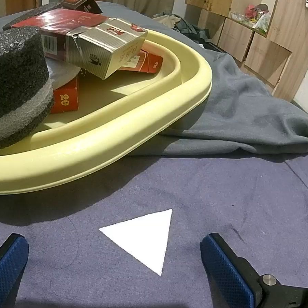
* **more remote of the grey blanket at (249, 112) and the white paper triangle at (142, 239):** the grey blanket
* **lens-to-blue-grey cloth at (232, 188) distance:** 14.0 cm
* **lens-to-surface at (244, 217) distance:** 12.5 cm
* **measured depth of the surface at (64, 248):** 8.9 cm
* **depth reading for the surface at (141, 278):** 8.9 cm
